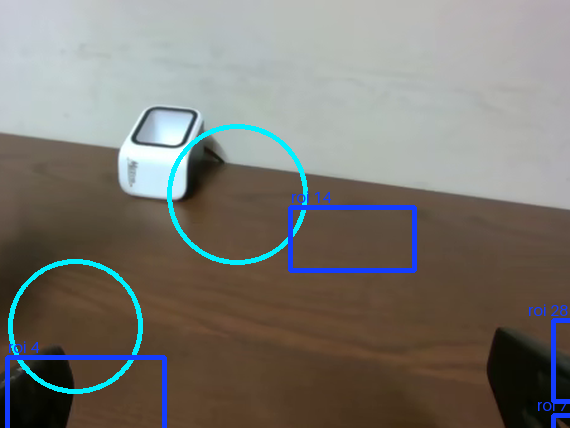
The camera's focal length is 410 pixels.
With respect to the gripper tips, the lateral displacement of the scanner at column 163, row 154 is 13.1 cm left.
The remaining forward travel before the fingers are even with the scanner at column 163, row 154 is 41.1 cm.
